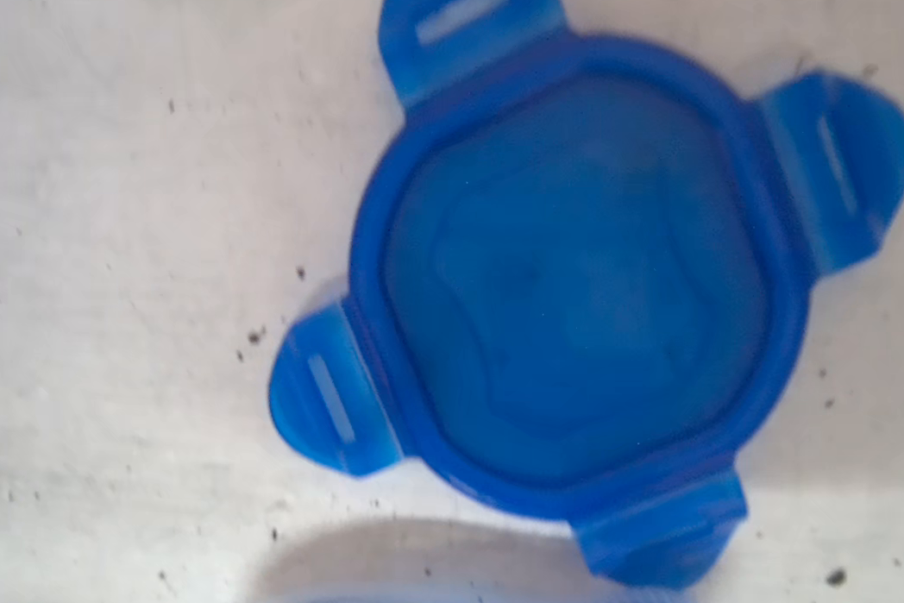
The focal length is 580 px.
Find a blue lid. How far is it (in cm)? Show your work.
Position in the image: (607, 219)
Edges: (370, 182), (795, 357)
Size in pixels = √((795 − 370)² + (357 − 182)²) = 460 px
True size ≈ 9.2 cm
Distance from the camera = focal length × true size / size in pixels = 580 × 9.2 / 460 = 11.6 cm
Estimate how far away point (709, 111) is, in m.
0.11
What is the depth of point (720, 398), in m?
0.12
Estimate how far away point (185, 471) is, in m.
0.14
